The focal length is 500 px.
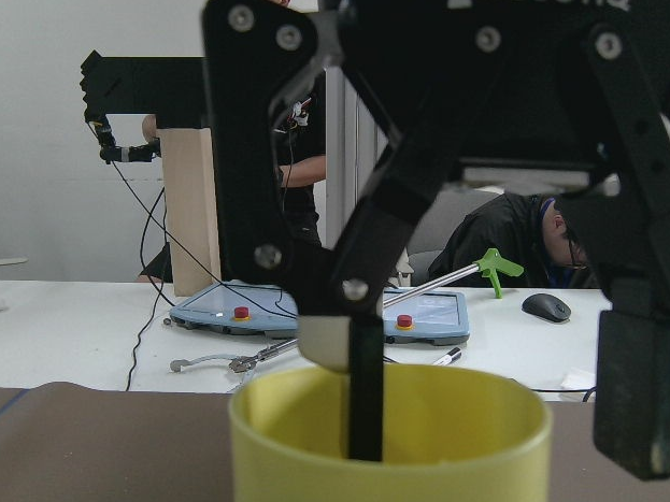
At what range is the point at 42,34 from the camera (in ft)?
7.599

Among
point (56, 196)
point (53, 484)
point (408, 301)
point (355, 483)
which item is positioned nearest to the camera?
point (355, 483)

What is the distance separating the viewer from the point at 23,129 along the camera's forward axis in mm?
2407

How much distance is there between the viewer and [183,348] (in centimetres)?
94.7

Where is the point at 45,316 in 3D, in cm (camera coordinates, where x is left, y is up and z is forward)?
(63.2, -14.4, 109.6)

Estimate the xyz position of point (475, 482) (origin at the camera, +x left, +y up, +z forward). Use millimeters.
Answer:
(-25, -41, 87)

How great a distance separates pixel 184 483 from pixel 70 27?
248.2 cm

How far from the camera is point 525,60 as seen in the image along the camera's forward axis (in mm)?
121

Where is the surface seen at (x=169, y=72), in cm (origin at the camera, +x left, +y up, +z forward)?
(36.0, 38.8, 109.5)

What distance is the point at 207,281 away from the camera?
3.972 ft

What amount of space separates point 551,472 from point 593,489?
1.45 inches

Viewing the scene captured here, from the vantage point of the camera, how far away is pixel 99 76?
1.102m

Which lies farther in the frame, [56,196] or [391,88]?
[56,196]

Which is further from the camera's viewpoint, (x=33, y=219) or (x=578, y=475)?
(x=33, y=219)

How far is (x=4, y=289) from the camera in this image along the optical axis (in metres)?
1.261

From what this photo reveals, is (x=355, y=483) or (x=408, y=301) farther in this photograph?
(x=408, y=301)

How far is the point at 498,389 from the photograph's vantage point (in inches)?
5.03

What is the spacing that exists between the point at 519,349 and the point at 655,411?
0.857 meters

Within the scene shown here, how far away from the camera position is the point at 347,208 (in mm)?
505

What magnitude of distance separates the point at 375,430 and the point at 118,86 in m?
1.165

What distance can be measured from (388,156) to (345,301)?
1.47 inches

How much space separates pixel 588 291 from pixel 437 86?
4.283 ft

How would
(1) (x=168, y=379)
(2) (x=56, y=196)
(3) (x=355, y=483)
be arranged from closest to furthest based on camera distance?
(3) (x=355, y=483), (1) (x=168, y=379), (2) (x=56, y=196)
